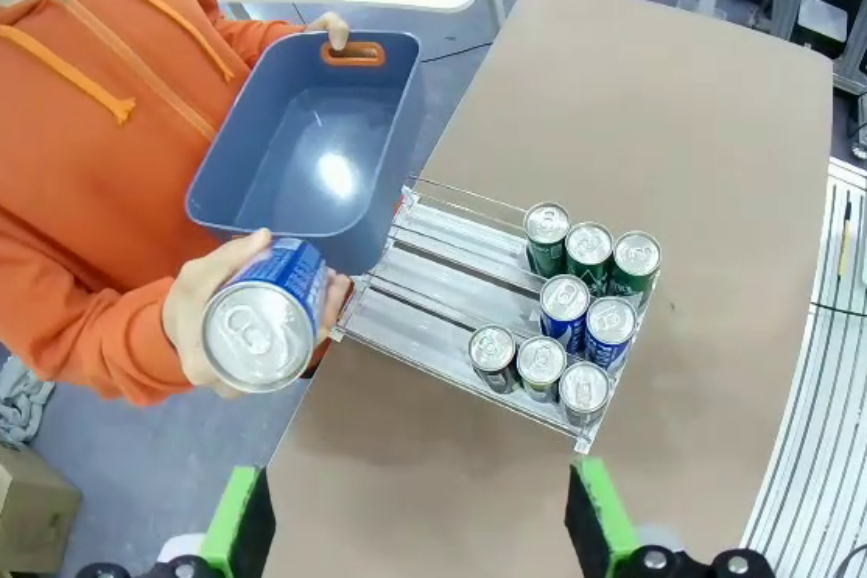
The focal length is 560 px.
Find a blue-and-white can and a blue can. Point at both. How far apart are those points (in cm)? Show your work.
Blue-and-white can: pixel (610, 321), depth ≈ 54.3 cm
Blue can: pixel (565, 298), depth ≈ 56.3 cm
Difference across the image ≈ 4.9 cm
Depth difference = 56.3 − 54.3 = 2.0 cm
Straight-line distance = √(difference across the image² + depth difference²) = √(4.9² + 2.0²) = 5.3 cm
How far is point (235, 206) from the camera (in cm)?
60.8
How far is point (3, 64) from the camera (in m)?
0.399
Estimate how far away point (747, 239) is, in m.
0.675
